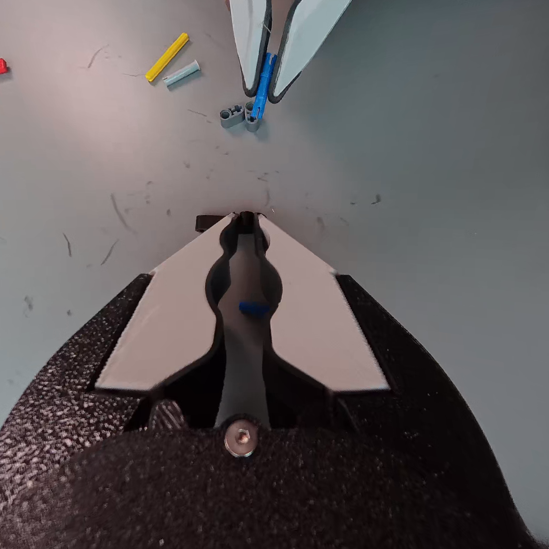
<question>For this image, is the spot at pixel [201, 366] less than 110 mm away from the camera? Write 1 for yes and 0 for no.</question>
<answer>1</answer>
<question>Looking at this photo, what's the depth of the spot at pixel [245, 208]?</question>
<answer>It's roughly 160 mm from the lens.</answer>
<question>Can you tell me which is farther away, the spot at pixel [257, 430] or the spot at pixel [482, 350]?</question>
<answer>Probably the spot at pixel [482, 350].</answer>
<question>What distance is the spot at pixel [146, 110] from the camera at?</question>
<answer>I'd estimate 165 mm.</answer>
<question>Has the spot at pixel [375, 245] got more than 100 mm of space between it and the camera? Write 1 for yes and 0 for no.</question>
<answer>1</answer>
<question>Guess how far the spot at pixel [353, 22] is from the lens.</question>
<answer>I'd estimate 180 mm.</answer>
